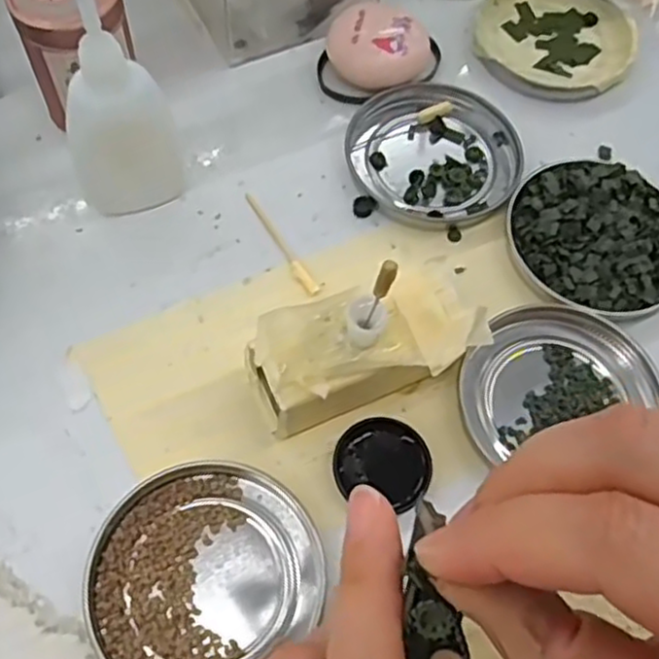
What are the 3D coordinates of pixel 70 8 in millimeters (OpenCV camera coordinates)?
(-104, -129, 290)

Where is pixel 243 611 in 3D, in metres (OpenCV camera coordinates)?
(-0.030, 0.097, 0.250)

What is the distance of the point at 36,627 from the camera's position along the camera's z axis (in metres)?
0.244

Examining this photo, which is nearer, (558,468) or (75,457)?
(558,468)

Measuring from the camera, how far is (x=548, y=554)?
0.444ft

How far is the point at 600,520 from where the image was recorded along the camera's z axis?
0.435ft

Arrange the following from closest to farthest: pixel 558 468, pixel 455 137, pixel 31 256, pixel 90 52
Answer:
pixel 558 468 → pixel 90 52 → pixel 31 256 → pixel 455 137

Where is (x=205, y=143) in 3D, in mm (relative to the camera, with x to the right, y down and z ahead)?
(-58, -87, 339)

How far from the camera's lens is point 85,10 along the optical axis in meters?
0.243

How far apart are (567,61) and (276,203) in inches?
6.83

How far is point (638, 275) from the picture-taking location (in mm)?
309

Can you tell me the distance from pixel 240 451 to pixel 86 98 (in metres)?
0.143

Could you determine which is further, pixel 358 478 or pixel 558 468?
pixel 358 478

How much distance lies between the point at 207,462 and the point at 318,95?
0.188 metres

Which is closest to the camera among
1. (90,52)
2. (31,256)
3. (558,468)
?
(558,468)

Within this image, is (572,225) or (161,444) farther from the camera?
(572,225)

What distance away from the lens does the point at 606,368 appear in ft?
0.974

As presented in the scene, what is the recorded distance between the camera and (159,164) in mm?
303

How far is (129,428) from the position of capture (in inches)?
10.88

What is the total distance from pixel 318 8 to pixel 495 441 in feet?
0.746

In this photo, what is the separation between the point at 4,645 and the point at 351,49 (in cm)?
28.6

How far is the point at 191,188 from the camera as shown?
1.080ft

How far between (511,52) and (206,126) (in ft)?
0.525
